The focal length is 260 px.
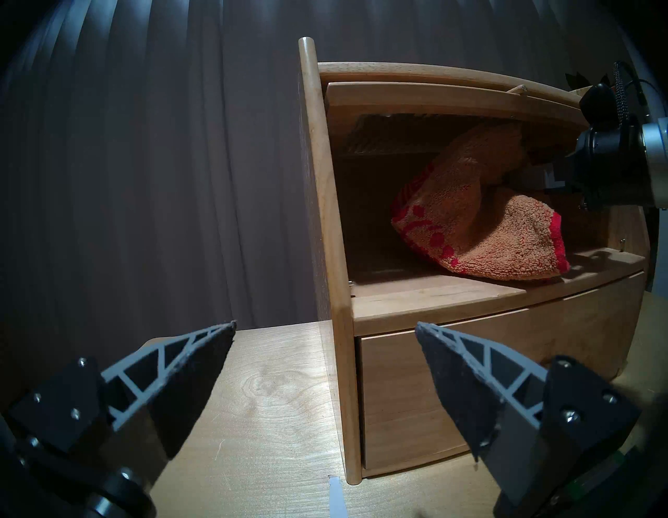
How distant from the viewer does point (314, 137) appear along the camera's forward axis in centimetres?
17.1

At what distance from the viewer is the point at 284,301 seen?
3.518 feet

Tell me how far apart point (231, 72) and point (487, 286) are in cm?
116.3

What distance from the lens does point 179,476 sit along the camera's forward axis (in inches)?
8.03

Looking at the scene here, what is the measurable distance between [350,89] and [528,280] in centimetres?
21.2

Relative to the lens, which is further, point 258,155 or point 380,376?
point 258,155

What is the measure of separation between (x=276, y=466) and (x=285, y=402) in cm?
9.1

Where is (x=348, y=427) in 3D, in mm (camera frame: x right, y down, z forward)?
(13, 124, 174)

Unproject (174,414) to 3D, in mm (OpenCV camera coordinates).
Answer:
(-45, 45, 64)

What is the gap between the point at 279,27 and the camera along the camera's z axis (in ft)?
2.981

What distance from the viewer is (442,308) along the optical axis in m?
0.171

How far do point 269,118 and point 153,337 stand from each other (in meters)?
1.061

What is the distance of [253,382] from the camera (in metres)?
0.355

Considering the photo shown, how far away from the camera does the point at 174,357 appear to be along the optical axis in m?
0.073

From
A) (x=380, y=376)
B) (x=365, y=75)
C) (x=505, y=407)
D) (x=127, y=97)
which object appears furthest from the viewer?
(x=127, y=97)

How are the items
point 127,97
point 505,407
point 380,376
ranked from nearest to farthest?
1. point 505,407
2. point 380,376
3. point 127,97

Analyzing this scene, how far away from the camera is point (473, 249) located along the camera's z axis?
23.1cm

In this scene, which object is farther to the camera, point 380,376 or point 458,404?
point 380,376

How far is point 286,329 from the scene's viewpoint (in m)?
0.504

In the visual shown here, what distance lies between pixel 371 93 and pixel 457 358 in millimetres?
198

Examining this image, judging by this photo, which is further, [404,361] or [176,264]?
[176,264]

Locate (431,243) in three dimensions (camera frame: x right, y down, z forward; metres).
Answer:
(0.103, -0.014, 0.255)

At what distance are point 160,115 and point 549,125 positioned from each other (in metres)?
1.207
